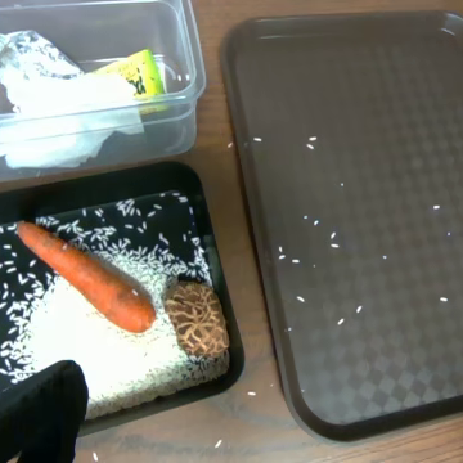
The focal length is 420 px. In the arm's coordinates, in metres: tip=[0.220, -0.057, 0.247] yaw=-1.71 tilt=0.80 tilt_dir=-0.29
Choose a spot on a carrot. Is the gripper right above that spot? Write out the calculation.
Carrot: pixel (106, 290)
Where the gripper would land: (231, 377)
Gap right in the picture ≈ -0.097 m
Gap up in the picture ≈ 0.059 m
Picture right, in the arm's axes = (cos(yaw), sin(yaw)) = (cos(-1.71), sin(-1.71)) = (-0.139, -0.990)
Picture up, in the arm's axes = (-sin(yaw), cos(yaw)) = (0.990, -0.139)
Move = gap right * picture right + gap up * picture up = -0.097 * (-0.139, -0.990) + 0.059 * (0.990, -0.139) = (0.072, 0.088) m
Target = tip + move = (0.220, -0.057) + (0.072, 0.088) = (0.292, 0.031) m
Distance to move = sqrt(0.072^2 + 0.088^2) = 0.114 m
Lined up (within 0.02 m)? 0.114 >= 0.02, so no
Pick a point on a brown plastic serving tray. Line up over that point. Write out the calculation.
Brown plastic serving tray: pixel (423, 281)
Where the gripper would land: (231, 377)
Gap right in the picture ≈ 0.170 m
Gap up in the picture ≈ 0.084 m
Picture right, in the arm's axes = (cos(yaw), sin(yaw)) = (cos(-1.71), sin(-1.71)) = (-0.139, -0.990)
Picture up, in the arm's axes = (-sin(yaw), cos(yaw)) = (0.990, -0.139)
Move = gap right * picture right + gap up * picture up = 0.170 * (-0.139, -0.990) + 0.084 * (0.990, -0.139) = (0.060, -0.180) m
Target = tip + move = (0.220, -0.057) + (0.060, -0.180) = (0.280, -0.237) m
Distance to move = sqrt(0.060^2 + (-0.180)^2) = 0.190 m
Already lined up (within 0.02 m)? 0.190 >= 0.02, so no
